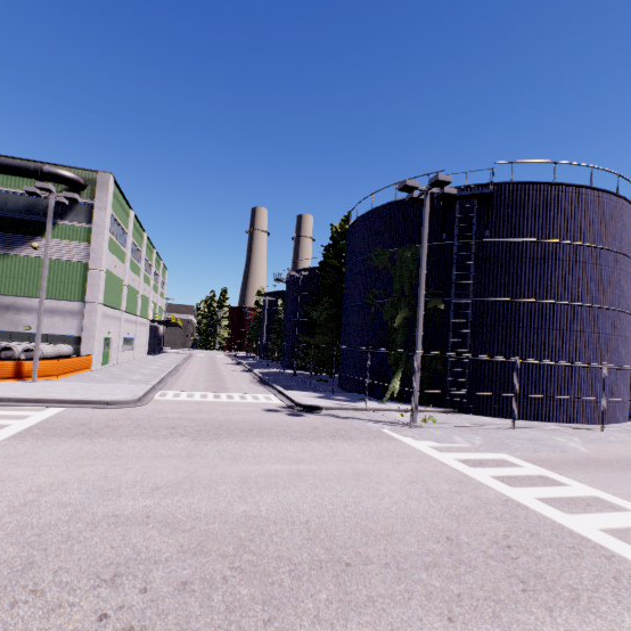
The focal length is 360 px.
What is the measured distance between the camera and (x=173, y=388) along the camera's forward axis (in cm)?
2112

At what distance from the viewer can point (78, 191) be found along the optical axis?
2697 cm

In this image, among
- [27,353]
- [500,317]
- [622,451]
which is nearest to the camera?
[622,451]

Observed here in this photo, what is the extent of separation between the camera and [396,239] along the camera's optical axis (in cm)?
2250

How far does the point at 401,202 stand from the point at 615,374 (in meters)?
14.9

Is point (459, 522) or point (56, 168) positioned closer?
point (459, 522)

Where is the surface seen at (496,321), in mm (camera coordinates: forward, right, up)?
(19325, 9261, -377)

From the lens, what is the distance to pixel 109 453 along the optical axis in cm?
894

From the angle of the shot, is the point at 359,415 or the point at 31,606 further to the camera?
the point at 359,415

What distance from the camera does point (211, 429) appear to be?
12201 millimetres

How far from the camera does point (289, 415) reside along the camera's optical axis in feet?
52.2

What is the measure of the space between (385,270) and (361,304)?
9.62 ft

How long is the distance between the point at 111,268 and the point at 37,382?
1429cm

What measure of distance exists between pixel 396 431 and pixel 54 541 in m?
11.6

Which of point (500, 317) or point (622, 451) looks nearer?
point (622, 451)

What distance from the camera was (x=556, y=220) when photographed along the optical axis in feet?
64.1

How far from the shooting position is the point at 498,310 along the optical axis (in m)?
19.4

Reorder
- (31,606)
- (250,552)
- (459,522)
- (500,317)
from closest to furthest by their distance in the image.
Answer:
(31,606) < (250,552) < (459,522) < (500,317)

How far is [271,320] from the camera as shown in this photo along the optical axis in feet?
210

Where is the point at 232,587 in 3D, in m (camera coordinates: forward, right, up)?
(4.42, -1.05, -3.45)

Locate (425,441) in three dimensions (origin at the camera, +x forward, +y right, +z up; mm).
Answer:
(13079, 3901, -4533)

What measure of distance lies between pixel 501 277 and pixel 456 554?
16.6 m

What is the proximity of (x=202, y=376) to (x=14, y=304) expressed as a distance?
14289 millimetres
